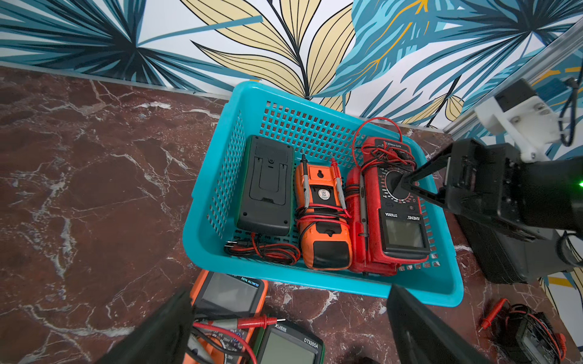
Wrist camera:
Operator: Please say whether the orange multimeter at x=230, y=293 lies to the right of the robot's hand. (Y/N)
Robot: N.
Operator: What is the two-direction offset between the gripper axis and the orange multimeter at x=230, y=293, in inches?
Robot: 2.8 inches to the left, then 5.1 inches down.
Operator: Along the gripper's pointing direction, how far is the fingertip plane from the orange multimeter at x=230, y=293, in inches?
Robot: Approximately 3.7 inches.
